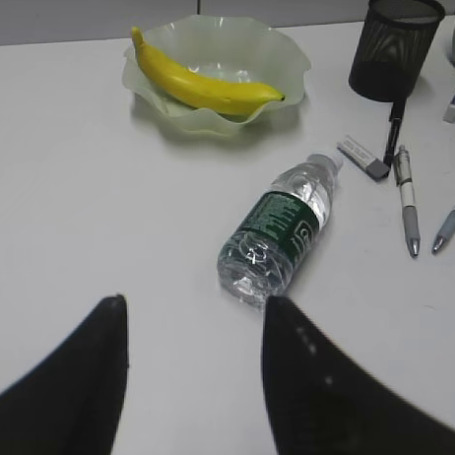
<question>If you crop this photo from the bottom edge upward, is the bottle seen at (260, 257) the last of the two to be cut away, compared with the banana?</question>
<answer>no</answer>
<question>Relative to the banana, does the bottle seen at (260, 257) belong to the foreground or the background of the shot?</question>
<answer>the foreground</answer>
